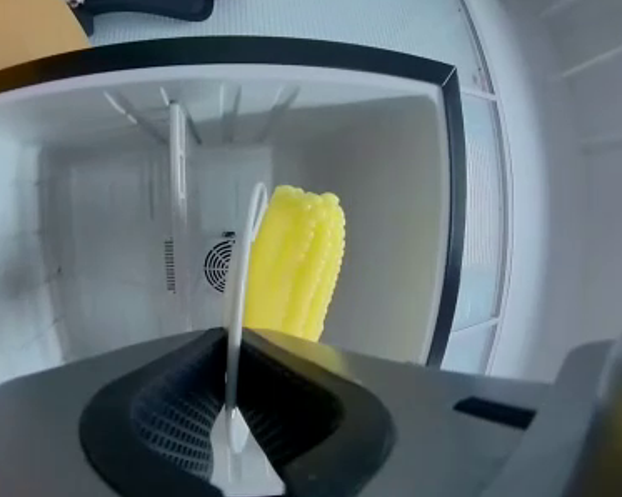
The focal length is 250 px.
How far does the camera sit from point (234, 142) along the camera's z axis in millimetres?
288

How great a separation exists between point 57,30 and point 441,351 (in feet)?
2.174

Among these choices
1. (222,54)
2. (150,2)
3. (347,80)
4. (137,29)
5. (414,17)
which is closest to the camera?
(222,54)

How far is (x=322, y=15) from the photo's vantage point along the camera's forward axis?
2.566 ft

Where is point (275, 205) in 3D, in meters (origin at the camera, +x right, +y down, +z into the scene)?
(-0.016, -0.020, 0.117)

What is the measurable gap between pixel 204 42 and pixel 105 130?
15.2cm

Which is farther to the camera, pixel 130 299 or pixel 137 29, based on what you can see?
pixel 137 29

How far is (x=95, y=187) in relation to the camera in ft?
0.820

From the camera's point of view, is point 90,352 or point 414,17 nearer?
point 90,352

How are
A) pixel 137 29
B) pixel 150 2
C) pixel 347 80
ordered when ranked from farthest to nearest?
pixel 137 29, pixel 150 2, pixel 347 80

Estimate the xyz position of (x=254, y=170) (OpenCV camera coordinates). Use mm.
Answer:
(-73, -105, 323)

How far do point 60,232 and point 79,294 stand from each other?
0.326ft

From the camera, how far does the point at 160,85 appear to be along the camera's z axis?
0.378ft

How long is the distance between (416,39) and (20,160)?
1415mm

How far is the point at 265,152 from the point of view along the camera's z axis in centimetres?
32.1

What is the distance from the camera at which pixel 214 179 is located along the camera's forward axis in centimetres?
30.9

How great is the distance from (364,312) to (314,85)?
0.227 meters

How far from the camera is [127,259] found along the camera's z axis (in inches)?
11.25

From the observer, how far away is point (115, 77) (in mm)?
97

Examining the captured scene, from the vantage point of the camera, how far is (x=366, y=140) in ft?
0.775

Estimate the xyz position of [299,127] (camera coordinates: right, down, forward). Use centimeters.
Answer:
(-0.7, -11.9, 23.5)

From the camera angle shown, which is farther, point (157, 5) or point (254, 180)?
point (157, 5)

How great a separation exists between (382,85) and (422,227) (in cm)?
10.6
